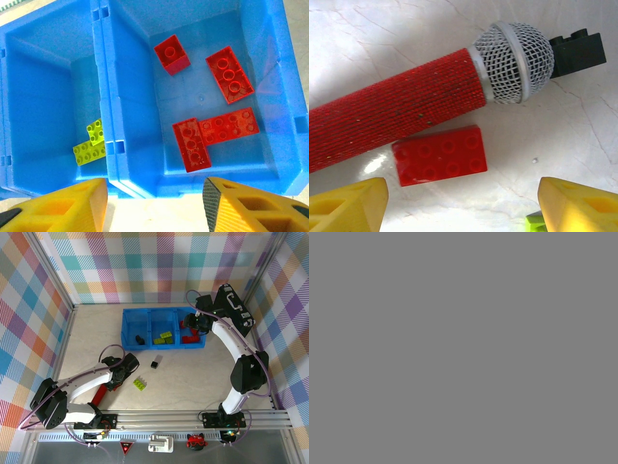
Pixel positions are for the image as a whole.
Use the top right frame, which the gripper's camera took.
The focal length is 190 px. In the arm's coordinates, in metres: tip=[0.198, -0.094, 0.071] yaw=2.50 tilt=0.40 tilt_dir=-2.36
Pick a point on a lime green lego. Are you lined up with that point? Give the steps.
Lime green lego: pixel (535, 223)
Spot straight below the gripper: (458, 163)
Error right in the image: about 0.060 m
Error up in the image: about -0.052 m
Image right, in the arm's axes = (cos(yaw), sin(yaw)) = (cos(2.50), sin(2.50)) = (-0.801, 0.598)
Image up, in the arm's axes = (-sin(yaw), cos(yaw)) = (-0.598, -0.801)
Move = error right * image right + error up * image up = 0.060 * (-0.801, 0.598) + (-0.052) * (-0.598, -0.801) = (-0.017, 0.078) m
Target = tip + move = (0.198, -0.094) + (-0.017, 0.078) = (0.181, -0.016) m
Length of the move = sqrt((-0.017)^2 + 0.078^2) = 0.080 m
Lined up (within 0.02 m)? 0.080 >= 0.02, so no
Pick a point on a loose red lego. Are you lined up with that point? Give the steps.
Loose red lego: pixel (439, 162)
Spot straight below the gripper: (458, 163)
Error right in the image: about -0.014 m
Error up in the image: about 0.001 m
Image right, in the arm's axes = (cos(yaw), sin(yaw)) = (cos(2.50), sin(2.50)) = (-0.801, 0.598)
Image up, in the arm's axes = (-sin(yaw), cos(yaw)) = (-0.598, -0.801)
Move = error right * image right + error up * image up = -0.014 * (-0.801, 0.598) + 0.001 * (-0.598, -0.801) = (0.011, -0.009) m
Target = tip + move = (0.198, -0.094) + (0.011, -0.009) = (0.209, -0.103) m
Length of the move = sqrt(0.011^2 + (-0.009)^2) = 0.014 m
Lined up (within 0.02 m)? 0.014 < 0.02, so yes
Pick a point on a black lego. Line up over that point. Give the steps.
Black lego: pixel (579, 48)
Spot straight below the gripper: (458, 163)
Error right in the image: about 0.073 m
Error up in the image: about 0.074 m
Image right, in the arm's axes = (cos(yaw), sin(yaw)) = (cos(2.50), sin(2.50)) = (-0.801, 0.598)
Image up, in the arm's axes = (-sin(yaw), cos(yaw)) = (-0.598, -0.801)
Move = error right * image right + error up * image up = 0.073 * (-0.801, 0.598) + 0.074 * (-0.598, -0.801) = (-0.103, -0.016) m
Target = tip + move = (0.198, -0.094) + (-0.103, -0.016) = (0.095, -0.110) m
Length of the move = sqrt((-0.103)^2 + (-0.016)^2) = 0.104 m
Lined up before the move (within 0.02 m)? 0.104 >= 0.02, so no
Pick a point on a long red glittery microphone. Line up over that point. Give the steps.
Long red glittery microphone: pixel (400, 109)
Spot straight below the gripper: (458, 163)
Error right in the image: about -0.034 m
Error up in the image: about 0.038 m
Image right, in the arm's axes = (cos(yaw), sin(yaw)) = (cos(2.50), sin(2.50)) = (-0.801, 0.598)
Image up, in the arm's axes = (-sin(yaw), cos(yaw)) = (-0.598, -0.801)
Move = error right * image right + error up * image up = -0.034 * (-0.801, 0.598) + 0.038 * (-0.598, -0.801) = (0.005, -0.051) m
Target = tip + move = (0.198, -0.094) + (0.005, -0.051) = (0.203, -0.145) m
Length of the move = sqrt(0.005^2 + (-0.051)^2) = 0.051 m
Lined up before the move (within 0.02 m)? 0.051 >= 0.02, so no
